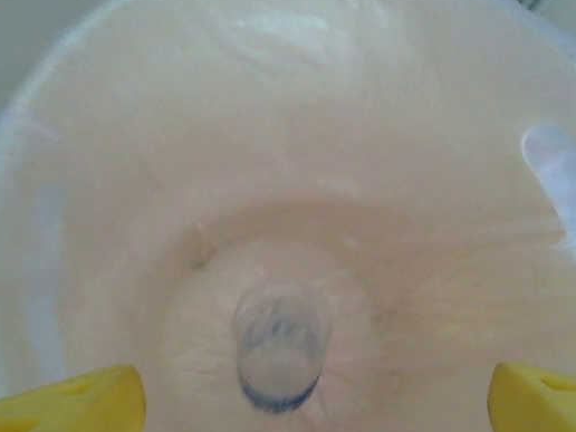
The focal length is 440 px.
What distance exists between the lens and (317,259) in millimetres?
438

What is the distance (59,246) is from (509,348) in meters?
0.251

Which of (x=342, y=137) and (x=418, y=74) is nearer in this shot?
(x=418, y=74)

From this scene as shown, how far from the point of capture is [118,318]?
0.740 ft

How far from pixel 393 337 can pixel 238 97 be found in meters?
0.249

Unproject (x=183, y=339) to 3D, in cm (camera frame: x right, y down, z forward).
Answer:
(-9.3, 11.0, 39.3)

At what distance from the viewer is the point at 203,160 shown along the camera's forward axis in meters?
0.287

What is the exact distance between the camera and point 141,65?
183 mm

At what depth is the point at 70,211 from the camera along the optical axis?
15.7cm

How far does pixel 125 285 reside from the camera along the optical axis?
0.237m

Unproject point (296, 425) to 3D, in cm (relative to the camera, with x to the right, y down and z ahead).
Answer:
(0.7, 18.3, 37.9)

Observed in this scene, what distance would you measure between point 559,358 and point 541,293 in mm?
37

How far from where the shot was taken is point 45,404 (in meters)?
0.075

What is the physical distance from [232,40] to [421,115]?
12.8 cm

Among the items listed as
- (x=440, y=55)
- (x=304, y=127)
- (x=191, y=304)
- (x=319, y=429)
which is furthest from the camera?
(x=191, y=304)

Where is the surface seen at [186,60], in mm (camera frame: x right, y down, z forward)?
(-47, -73, 209)

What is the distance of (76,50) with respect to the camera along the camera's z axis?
0.158m

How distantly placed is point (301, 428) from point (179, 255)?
0.183m

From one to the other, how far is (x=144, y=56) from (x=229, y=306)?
10.91 inches

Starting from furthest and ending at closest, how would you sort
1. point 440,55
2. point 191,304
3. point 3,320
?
point 191,304
point 440,55
point 3,320

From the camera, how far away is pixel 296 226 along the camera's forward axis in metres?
0.411

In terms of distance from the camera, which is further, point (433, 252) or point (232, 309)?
point (232, 309)
